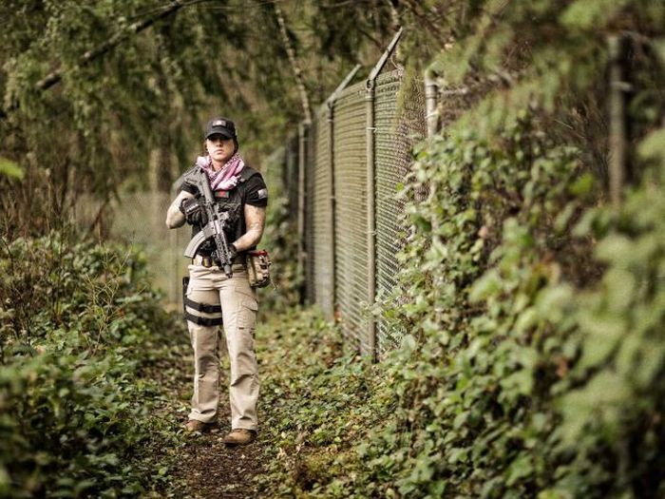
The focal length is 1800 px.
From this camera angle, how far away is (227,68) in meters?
22.4

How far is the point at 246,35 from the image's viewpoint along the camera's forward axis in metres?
22.0

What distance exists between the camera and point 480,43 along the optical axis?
7691mm

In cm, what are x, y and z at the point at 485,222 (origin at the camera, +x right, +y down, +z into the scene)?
(72, -13, 851)

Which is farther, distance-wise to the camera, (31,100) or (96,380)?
(31,100)

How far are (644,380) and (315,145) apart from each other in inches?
616

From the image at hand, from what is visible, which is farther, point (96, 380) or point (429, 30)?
point (96, 380)

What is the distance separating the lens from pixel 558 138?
8.22 metres

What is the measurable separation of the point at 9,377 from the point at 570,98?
2761mm

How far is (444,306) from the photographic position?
8906mm

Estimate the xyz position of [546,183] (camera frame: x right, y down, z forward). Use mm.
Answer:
(896, -274, 7539)

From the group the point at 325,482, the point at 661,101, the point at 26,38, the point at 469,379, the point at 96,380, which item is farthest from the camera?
the point at 26,38

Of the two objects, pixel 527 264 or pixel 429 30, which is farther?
pixel 429 30

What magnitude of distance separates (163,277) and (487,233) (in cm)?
2813

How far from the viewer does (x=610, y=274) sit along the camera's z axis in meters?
6.11

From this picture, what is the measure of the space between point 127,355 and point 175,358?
2.58 m

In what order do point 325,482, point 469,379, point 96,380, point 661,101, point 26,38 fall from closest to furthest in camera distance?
point 661,101 < point 469,379 < point 325,482 < point 96,380 < point 26,38

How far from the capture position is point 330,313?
19.1m

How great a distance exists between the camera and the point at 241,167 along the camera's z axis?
42.0ft

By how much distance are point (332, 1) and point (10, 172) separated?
44.0 feet

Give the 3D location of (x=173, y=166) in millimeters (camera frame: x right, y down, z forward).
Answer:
(-3053, -1586, 34594)

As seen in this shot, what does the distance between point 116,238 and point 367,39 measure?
4.55 metres

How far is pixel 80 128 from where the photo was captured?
844 inches
